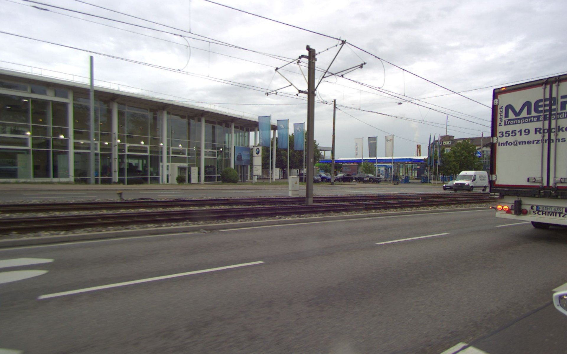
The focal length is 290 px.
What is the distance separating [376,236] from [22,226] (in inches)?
336

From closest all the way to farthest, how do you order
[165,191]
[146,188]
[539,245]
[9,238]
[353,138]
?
[9,238] < [539,245] < [165,191] < [146,188] < [353,138]

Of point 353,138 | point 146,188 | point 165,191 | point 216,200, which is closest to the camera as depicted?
point 216,200

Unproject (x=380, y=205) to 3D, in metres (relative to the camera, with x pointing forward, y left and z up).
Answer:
(14.19, -4.64, -1.24)

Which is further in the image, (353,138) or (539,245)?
(353,138)

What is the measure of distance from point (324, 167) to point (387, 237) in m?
57.8

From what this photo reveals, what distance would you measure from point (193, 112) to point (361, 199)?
89.7ft

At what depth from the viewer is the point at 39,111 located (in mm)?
59965

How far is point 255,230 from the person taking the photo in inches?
316

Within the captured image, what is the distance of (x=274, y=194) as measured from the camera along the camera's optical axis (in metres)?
18.3

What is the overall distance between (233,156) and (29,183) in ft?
76.8

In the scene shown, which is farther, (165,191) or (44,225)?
(165,191)

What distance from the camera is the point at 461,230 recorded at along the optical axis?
8.51 metres

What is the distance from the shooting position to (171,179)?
35.5 m

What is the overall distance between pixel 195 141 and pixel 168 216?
100 ft

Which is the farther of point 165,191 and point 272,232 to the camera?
point 165,191

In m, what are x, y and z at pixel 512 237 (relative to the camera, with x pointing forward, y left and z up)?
(7.27, -5.66, -1.41)

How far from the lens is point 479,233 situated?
8015mm

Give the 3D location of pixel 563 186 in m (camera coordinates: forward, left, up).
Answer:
(6.59, -6.30, -0.16)

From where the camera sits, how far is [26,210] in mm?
9559

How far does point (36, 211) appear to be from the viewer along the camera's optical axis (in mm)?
9695

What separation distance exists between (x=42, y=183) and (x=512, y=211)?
29070 mm

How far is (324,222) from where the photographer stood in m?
9.72
